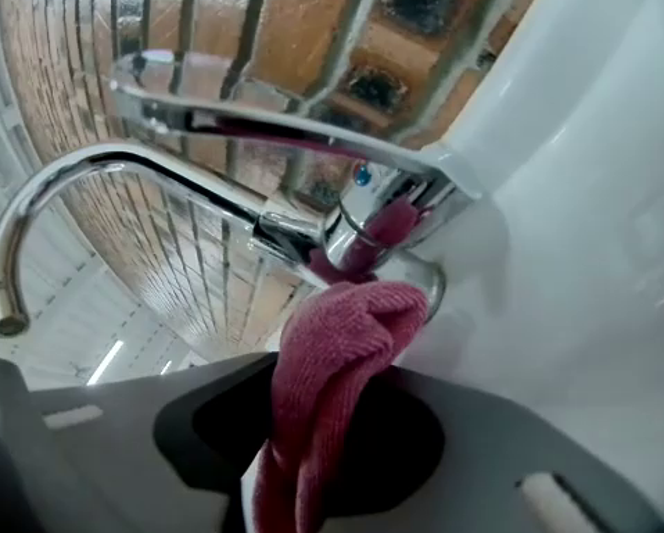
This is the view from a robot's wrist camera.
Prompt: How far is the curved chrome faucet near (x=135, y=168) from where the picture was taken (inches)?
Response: It's about 3.4 in away.

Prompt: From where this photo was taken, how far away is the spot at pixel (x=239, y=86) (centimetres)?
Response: I'd estimate 11.2 cm.

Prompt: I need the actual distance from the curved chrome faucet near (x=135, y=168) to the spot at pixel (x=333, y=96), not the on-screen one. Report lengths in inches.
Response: 5.2 in

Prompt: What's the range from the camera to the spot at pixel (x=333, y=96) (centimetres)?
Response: It's 10.8 cm away.

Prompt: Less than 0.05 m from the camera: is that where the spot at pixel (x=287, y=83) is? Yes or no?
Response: no

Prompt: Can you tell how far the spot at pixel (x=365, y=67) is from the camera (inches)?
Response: That's 3.6 in.

